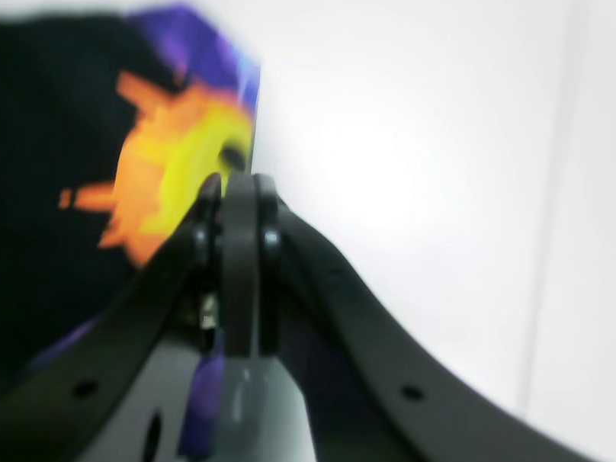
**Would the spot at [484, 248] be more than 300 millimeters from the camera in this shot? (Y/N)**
N

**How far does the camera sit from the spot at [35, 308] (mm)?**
approx. 191 millimeters

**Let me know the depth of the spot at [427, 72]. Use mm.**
approx. 205 millimeters

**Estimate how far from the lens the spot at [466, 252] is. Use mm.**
approx. 191 millimeters

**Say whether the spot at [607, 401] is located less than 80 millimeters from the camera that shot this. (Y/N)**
N

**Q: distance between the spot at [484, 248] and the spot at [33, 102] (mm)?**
approx. 233 millimeters

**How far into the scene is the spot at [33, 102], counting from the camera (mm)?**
approx. 205 millimeters

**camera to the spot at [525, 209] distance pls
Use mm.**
approx. 193 millimeters

